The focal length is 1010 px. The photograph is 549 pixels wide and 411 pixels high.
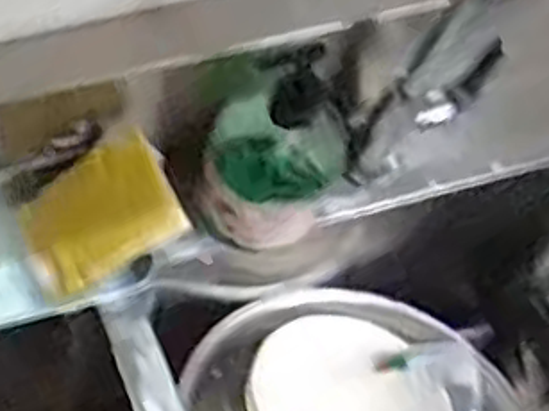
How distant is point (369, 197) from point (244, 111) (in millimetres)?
165

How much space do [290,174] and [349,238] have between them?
244 mm

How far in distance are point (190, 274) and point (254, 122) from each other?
0.175 meters

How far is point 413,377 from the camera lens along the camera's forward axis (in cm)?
79.2

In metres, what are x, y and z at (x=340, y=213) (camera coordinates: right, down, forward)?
(0.045, 0.007, 0.755)

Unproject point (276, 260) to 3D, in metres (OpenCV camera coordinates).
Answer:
(0.000, 0.047, 0.887)

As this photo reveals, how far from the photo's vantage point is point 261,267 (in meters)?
0.883

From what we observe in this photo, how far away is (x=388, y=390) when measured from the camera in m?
0.794

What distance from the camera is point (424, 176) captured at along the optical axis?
2.503ft

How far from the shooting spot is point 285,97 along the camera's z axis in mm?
618

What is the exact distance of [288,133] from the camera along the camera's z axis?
0.639 meters

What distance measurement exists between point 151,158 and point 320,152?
0.111m

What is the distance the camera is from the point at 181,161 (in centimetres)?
71.5

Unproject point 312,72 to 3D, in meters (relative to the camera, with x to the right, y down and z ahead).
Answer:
(0.019, -0.076, 0.608)

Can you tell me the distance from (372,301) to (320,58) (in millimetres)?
275

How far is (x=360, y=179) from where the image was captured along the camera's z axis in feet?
2.444

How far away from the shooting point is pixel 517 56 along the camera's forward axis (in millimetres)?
949
